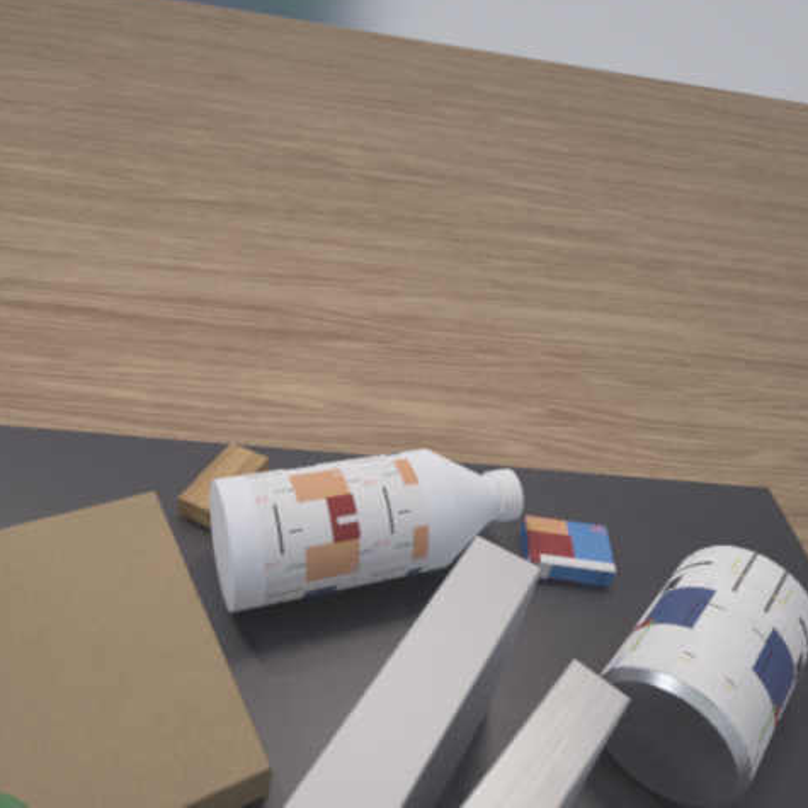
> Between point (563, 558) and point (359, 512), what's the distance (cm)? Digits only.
13.4
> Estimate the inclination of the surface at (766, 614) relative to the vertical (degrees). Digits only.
75
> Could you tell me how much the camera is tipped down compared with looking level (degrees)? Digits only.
37
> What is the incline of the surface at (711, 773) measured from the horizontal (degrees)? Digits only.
90
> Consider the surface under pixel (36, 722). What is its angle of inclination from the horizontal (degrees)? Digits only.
0
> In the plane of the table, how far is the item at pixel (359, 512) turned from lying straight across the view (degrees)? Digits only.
21
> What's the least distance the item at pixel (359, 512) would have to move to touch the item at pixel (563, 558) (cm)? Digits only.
1.4
